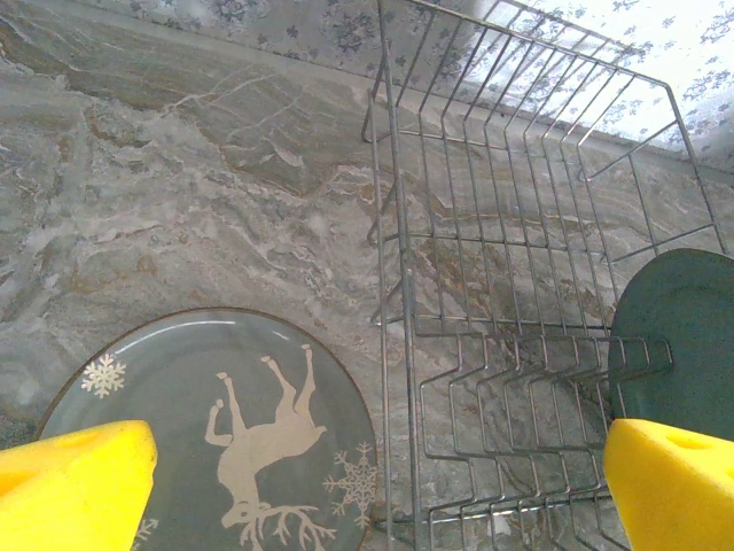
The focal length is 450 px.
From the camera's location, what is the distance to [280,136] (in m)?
0.416

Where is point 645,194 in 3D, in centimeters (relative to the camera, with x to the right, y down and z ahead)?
(34.7, -10.4, 56.8)

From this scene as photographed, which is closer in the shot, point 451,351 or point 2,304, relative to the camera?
point 2,304

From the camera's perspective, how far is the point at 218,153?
15.32 inches

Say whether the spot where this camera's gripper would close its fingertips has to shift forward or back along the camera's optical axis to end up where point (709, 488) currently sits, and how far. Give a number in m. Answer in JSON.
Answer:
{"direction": "back", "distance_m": 0.028}

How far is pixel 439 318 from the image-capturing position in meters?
0.406

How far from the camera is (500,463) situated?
14.88 inches

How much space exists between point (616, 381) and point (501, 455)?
14.4 centimetres

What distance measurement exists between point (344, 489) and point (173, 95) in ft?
1.164

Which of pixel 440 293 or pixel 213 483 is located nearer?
pixel 213 483

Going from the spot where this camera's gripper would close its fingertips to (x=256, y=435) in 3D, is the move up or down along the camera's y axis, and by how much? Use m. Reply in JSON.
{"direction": "down", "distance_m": 0.076}

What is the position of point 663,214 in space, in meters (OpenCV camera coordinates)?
(0.370, -0.079, 0.567)

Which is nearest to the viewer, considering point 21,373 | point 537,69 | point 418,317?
point 21,373

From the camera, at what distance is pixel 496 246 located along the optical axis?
45.7cm

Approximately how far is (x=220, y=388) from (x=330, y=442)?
0.287 feet

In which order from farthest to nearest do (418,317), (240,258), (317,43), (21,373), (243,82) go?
(317,43) → (243,82) → (418,317) → (240,258) → (21,373)

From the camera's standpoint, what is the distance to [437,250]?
43.1 centimetres

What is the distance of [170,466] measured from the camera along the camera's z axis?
0.290 metres

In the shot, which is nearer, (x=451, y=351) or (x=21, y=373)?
(x=21, y=373)

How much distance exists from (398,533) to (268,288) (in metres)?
0.210

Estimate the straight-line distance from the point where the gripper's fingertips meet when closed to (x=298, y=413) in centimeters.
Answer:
24.9

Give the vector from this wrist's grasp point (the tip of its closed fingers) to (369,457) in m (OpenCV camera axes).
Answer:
(-0.003, 0.095, 0.231)

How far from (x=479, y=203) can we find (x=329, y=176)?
0.527ft

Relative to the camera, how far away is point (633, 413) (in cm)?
41.4

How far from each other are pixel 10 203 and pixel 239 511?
271mm

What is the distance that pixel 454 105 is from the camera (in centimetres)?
50.9

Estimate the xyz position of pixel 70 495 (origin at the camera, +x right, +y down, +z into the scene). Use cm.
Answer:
(-4.8, 3.5, 7.0)
